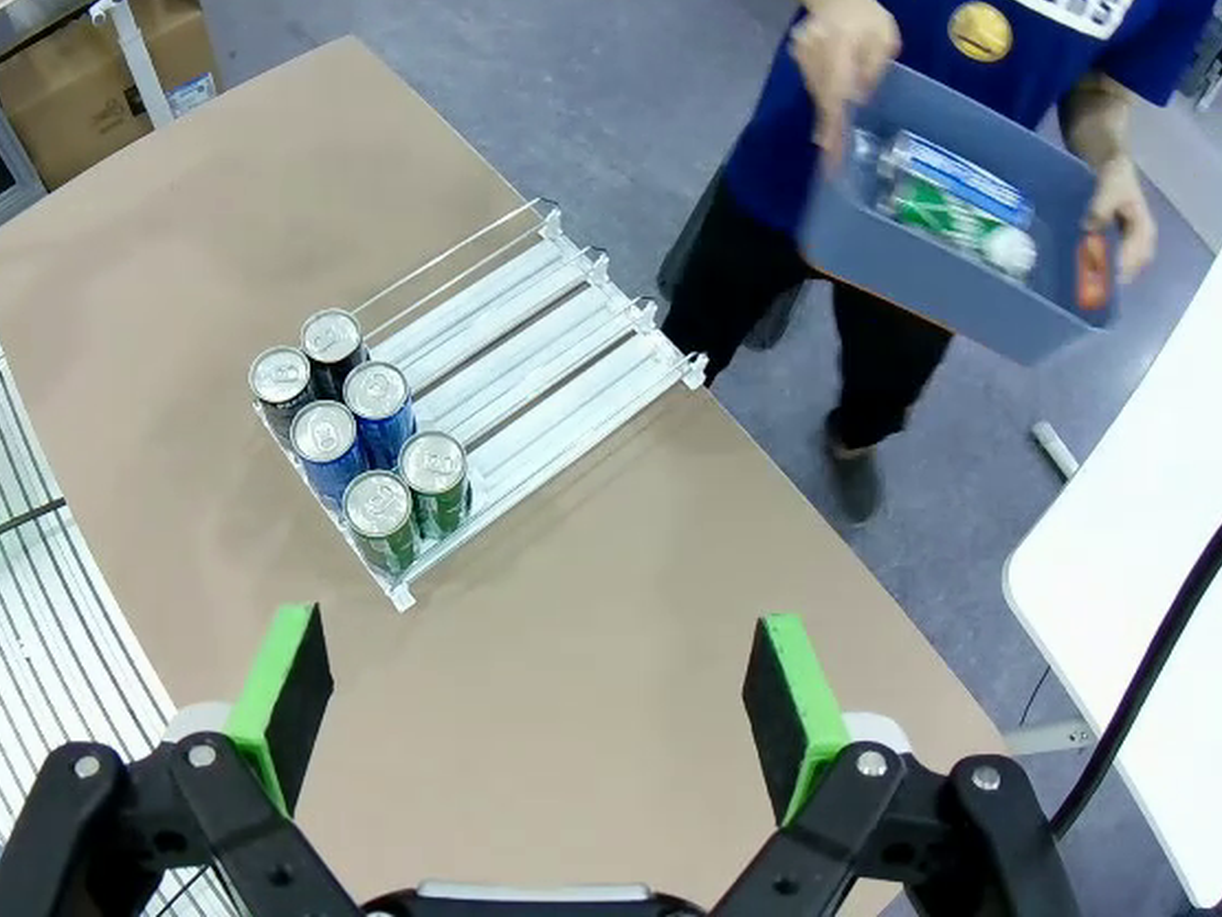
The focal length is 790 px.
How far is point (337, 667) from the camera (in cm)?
65.8
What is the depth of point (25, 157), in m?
1.643
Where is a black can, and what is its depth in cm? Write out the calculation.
Location: (332, 344)
Endpoints: (311, 361), (364, 345)
Apparent size = sqrt((364 - 311)**2 + (361 - 345)**2) = 55 px
Physical size ~ 4.6 cm
Depth = focal length * physical size / apparent size = 790 * 4.6 / 55 = 66.1 cm
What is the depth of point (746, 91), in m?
2.206
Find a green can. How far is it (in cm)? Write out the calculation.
Location: (434, 460)
Endpoints: (410, 488), (466, 480)
Apparent size = sqrt((466 - 410)**2 + (488 - 480)**2) = 57 px
Physical size ~ 4.3 cm
Depth = focal length * physical size / apparent size = 790 * 4.3 / 57 = 59.6 cm
